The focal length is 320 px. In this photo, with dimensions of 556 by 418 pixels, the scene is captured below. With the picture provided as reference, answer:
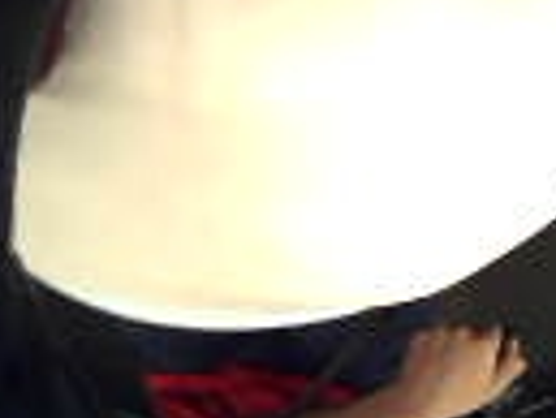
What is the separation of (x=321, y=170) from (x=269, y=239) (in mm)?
54

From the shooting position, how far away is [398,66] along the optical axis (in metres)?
0.153

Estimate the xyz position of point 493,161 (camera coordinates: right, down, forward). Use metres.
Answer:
(0.129, -0.025, 0.169)

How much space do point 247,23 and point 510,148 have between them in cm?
17.1

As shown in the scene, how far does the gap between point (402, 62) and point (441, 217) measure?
3.98 inches

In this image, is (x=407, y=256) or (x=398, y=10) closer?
(x=398, y=10)

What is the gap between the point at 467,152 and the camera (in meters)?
0.169

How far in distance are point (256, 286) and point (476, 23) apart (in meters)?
0.211

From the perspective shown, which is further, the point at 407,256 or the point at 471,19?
the point at 407,256

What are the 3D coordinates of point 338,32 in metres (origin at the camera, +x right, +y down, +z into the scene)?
(0.024, -0.087, 0.150)

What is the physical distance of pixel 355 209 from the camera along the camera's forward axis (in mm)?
193

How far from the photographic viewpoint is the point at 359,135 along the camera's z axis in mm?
173

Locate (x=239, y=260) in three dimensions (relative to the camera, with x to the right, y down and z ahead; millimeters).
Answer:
(-25, 32, 219)

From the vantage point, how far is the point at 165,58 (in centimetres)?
17.0

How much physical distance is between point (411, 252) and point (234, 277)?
0.114 meters

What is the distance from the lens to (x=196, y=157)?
19.1 centimetres

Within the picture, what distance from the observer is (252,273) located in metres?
0.222

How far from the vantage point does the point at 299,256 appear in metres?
0.212

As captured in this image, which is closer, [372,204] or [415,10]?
[415,10]

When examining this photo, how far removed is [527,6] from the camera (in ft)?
0.399
